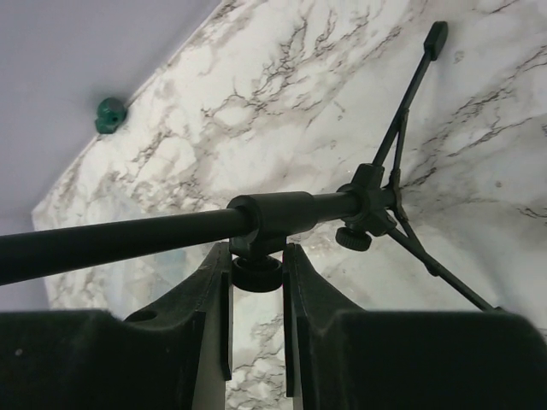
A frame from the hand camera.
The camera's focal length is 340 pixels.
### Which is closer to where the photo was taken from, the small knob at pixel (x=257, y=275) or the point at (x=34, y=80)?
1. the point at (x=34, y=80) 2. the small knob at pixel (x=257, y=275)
2

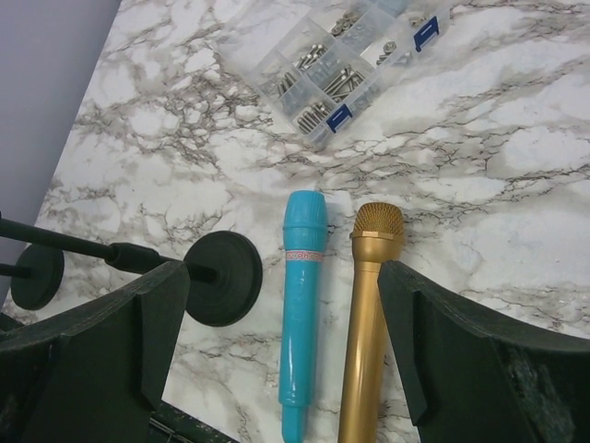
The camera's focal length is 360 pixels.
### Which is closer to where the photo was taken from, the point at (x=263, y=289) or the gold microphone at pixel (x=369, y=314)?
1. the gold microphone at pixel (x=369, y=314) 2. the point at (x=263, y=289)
1

